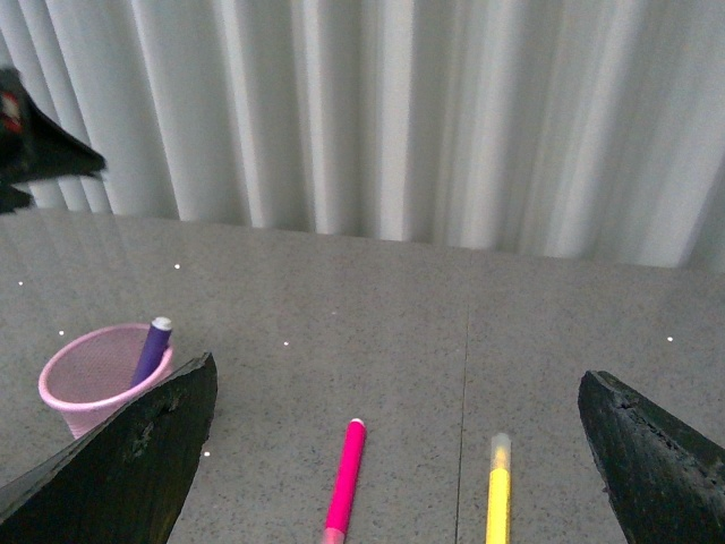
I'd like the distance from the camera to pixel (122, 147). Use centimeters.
73 centimeters.
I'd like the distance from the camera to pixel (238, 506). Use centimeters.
33 centimeters.
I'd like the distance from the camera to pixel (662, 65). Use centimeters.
53 centimeters.
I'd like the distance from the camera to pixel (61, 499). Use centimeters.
6 centimeters.
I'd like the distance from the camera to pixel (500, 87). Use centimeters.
57 centimeters.
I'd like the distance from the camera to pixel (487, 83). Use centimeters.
57 centimeters.
